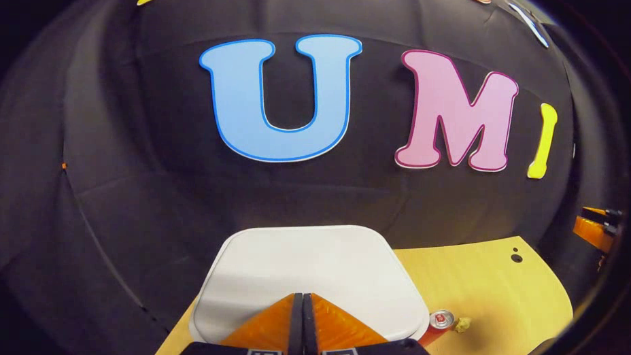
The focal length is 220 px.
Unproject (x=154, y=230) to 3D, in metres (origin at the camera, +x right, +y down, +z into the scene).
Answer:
(-0.503, 0.184, 0.524)

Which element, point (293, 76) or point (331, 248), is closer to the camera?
point (331, 248)

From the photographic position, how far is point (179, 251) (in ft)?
1.94

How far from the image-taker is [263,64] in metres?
0.38

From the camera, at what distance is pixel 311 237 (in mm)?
260

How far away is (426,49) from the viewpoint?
1.174ft

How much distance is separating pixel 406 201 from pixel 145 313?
3.348ft

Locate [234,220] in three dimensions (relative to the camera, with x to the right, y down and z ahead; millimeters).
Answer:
(-228, 136, 576)

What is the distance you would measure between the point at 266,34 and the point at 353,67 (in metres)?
0.20

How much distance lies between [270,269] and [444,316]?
0.35 meters

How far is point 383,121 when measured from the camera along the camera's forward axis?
0.44 meters

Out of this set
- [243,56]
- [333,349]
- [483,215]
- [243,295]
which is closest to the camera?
[333,349]

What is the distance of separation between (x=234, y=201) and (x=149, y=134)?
1.024ft

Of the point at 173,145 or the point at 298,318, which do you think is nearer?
the point at 298,318

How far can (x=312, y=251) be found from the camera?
229mm

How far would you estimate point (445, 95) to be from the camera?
39.6cm

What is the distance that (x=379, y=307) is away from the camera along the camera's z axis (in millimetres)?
143

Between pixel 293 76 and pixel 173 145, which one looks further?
pixel 173 145

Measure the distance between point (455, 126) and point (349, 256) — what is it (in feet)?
1.42

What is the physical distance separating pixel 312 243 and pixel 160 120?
18.63 inches

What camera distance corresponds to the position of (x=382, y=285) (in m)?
0.17

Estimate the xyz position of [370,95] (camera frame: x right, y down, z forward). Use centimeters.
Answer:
(11.8, -19.5, 41.7)

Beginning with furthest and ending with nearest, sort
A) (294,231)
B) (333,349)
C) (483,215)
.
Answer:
1. (483,215)
2. (294,231)
3. (333,349)
